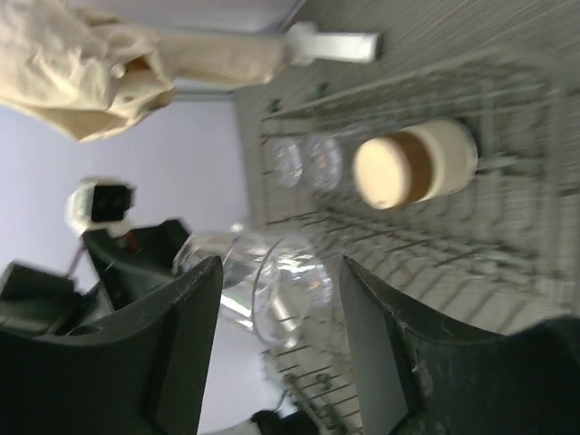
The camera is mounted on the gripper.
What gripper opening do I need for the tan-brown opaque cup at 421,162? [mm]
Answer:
~66 mm.
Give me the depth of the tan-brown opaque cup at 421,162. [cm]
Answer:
~30.0 cm.
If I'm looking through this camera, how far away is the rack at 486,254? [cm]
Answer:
~33.6 cm.
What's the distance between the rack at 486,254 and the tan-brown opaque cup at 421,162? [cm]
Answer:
~11.6 cm.
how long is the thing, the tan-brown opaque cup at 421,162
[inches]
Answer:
~4.4 in.
